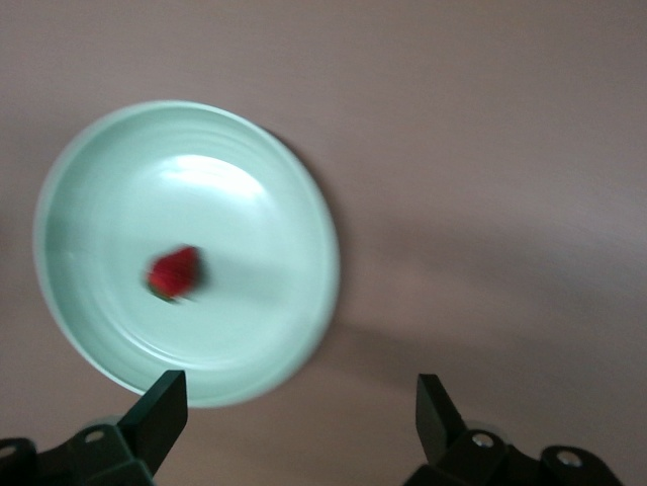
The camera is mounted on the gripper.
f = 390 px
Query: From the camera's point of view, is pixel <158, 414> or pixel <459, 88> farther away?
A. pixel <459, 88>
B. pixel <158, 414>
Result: A
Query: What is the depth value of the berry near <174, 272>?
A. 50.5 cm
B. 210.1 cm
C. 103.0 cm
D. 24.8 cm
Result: D
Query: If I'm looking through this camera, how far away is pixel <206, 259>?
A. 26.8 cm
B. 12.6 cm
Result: A
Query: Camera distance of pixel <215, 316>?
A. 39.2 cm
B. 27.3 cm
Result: B
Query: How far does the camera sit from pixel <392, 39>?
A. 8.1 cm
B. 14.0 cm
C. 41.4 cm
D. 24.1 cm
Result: D
